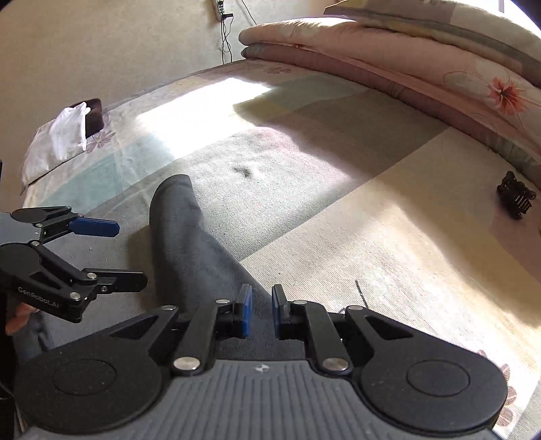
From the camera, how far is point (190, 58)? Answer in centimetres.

Approx. 122.7 centimetres.

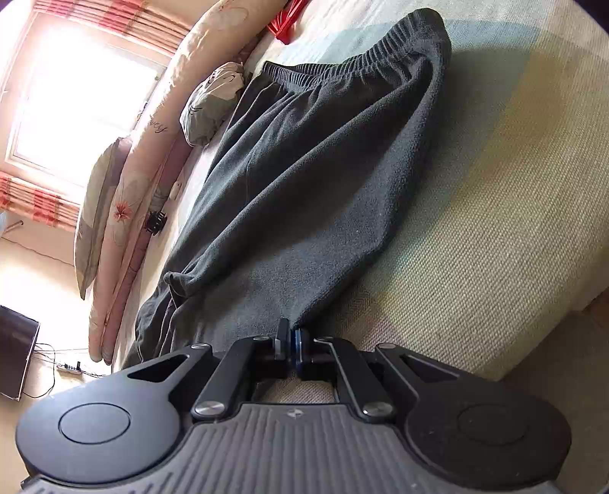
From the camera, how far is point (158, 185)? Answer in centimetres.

Approx. 85.8 centimetres.

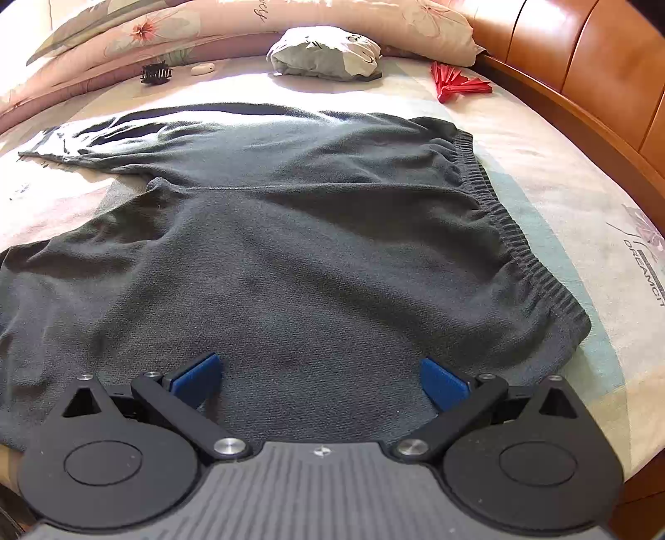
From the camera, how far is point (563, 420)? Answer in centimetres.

Approx. 5.2 centimetres.

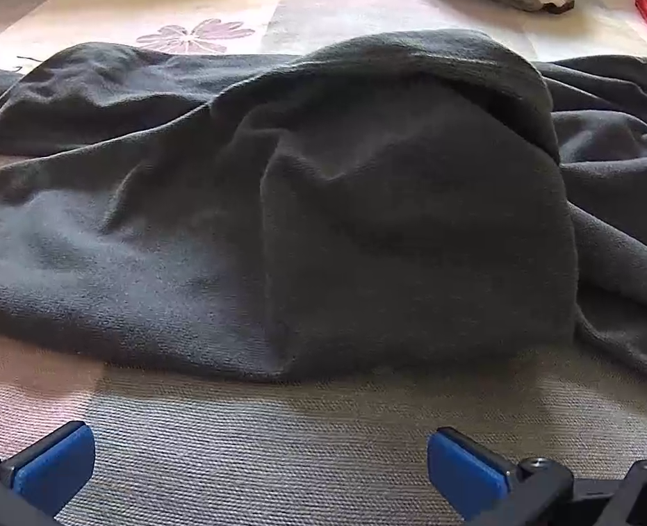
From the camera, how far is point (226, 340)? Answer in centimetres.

Approx. 19.7 centimetres.

